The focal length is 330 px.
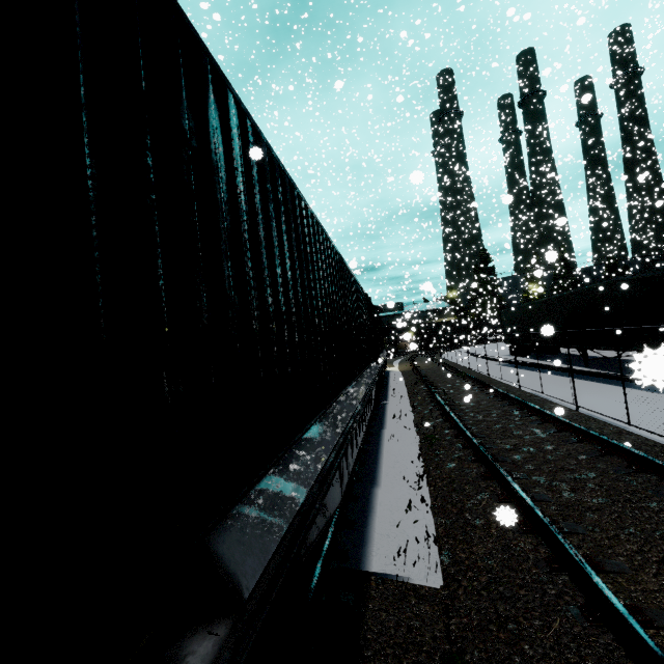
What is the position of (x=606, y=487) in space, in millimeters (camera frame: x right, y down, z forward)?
(3771, 2132, 4562)

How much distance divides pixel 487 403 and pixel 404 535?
7.66 metres

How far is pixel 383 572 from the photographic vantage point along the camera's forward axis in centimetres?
338

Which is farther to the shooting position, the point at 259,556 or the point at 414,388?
the point at 414,388

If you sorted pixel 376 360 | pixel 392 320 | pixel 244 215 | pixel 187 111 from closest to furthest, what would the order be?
pixel 187 111, pixel 244 215, pixel 376 360, pixel 392 320

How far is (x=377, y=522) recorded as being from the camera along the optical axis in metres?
4.28

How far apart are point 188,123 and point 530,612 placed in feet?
13.9

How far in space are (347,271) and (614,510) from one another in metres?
5.55

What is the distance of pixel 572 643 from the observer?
2402mm

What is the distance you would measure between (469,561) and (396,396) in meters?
10.2

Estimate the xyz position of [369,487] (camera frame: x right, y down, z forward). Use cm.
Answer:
(61, 248, 530)

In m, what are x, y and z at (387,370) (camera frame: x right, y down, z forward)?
(4.16, 2.92, 24.91)

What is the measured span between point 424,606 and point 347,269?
18.9ft

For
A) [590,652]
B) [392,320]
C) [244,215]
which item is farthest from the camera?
[392,320]

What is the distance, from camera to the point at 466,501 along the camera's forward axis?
4.66 meters

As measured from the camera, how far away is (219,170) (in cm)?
183

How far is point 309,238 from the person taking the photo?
155 inches

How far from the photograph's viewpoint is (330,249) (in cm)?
533

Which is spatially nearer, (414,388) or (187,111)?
(187,111)

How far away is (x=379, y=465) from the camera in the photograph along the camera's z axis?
6246 mm

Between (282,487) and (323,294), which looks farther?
(323,294)

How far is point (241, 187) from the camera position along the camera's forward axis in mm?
2096

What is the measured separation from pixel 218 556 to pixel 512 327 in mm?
27684
